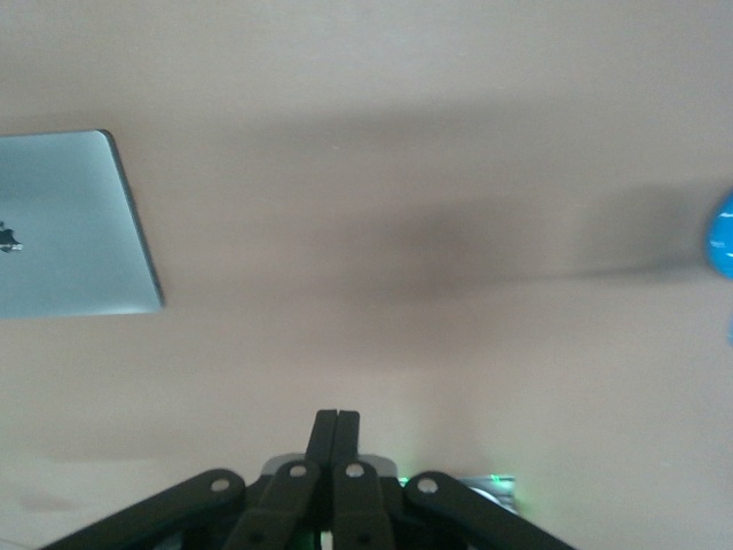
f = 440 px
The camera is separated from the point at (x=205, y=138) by 45 centimetres.
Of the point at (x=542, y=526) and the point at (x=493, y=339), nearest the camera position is the point at (x=493, y=339).
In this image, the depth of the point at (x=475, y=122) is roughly 44 centimetres.
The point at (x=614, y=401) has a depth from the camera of 60 centimetres.
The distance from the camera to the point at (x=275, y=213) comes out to 49 centimetres.
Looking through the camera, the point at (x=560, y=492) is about 68 centimetres away.
